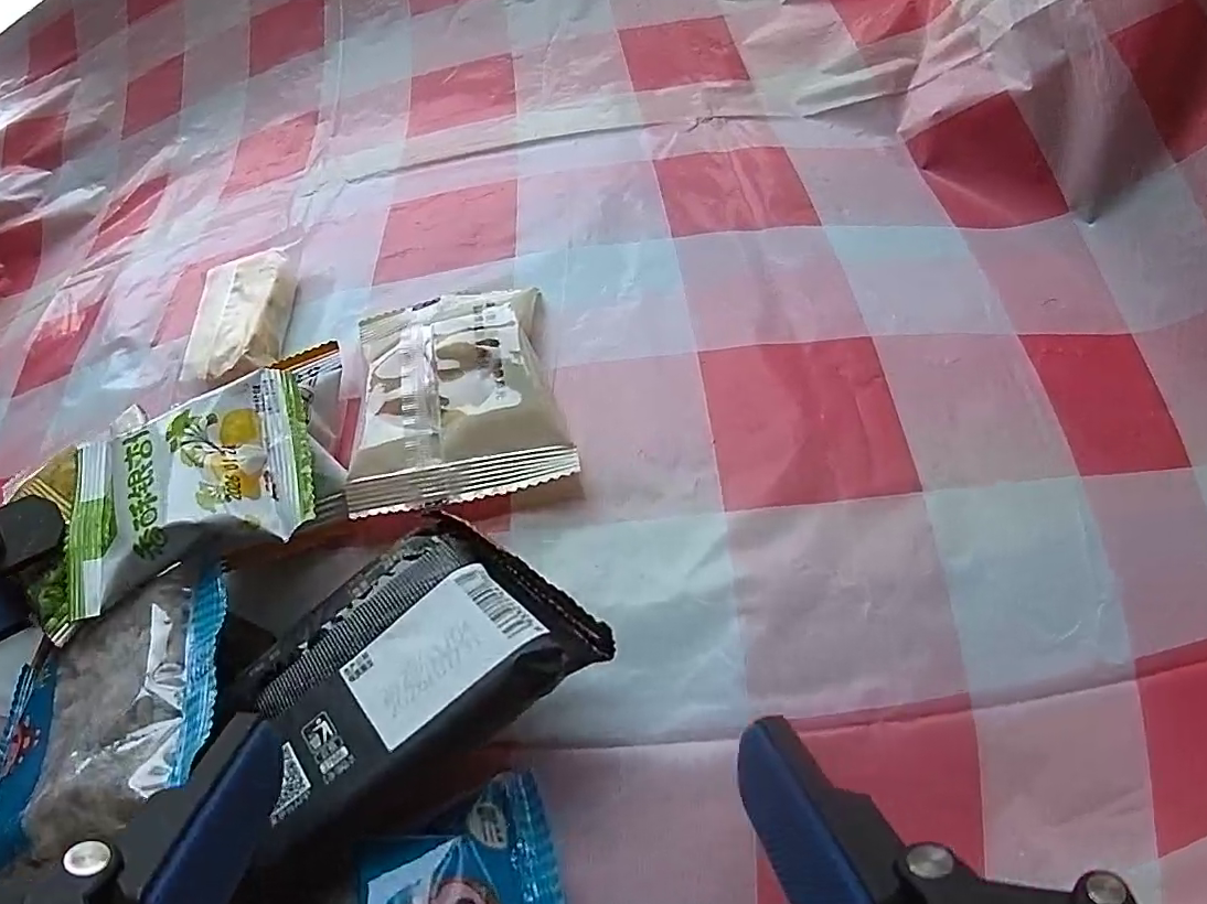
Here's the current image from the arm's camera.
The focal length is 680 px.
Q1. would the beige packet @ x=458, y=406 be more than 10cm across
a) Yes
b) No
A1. b) No

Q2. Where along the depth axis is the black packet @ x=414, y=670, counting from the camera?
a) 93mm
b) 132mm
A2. b) 132mm

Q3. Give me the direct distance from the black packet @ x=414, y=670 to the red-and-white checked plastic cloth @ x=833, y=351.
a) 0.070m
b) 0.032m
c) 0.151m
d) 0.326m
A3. c) 0.151m

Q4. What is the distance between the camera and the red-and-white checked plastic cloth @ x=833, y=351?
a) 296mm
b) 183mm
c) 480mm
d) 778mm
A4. b) 183mm

